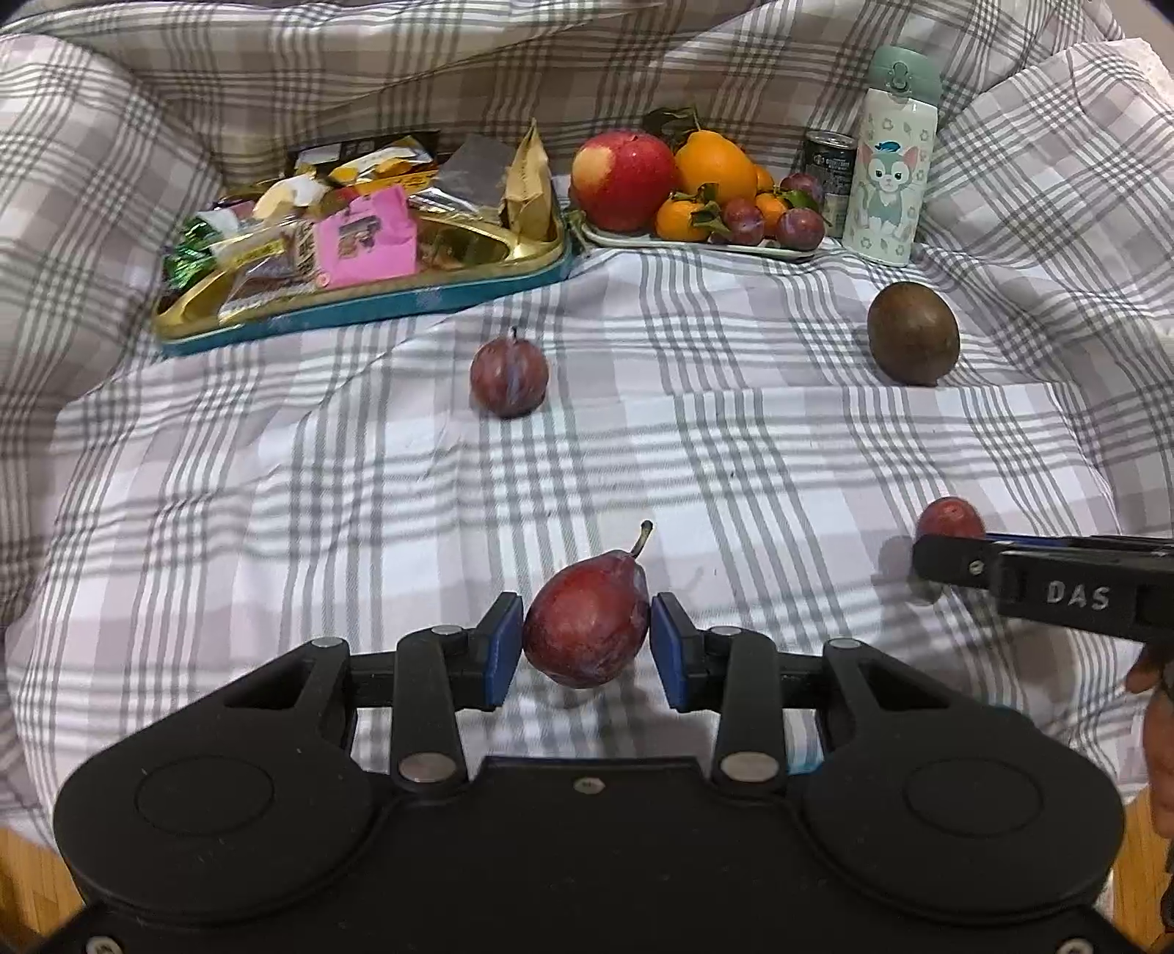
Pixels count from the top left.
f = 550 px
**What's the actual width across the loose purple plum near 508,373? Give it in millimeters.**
39

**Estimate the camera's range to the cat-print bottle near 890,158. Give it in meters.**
0.333

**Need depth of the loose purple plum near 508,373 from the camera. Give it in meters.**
0.258

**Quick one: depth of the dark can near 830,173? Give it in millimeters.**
392

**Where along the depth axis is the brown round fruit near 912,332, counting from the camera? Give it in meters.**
0.277

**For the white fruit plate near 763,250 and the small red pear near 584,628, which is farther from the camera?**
white fruit plate

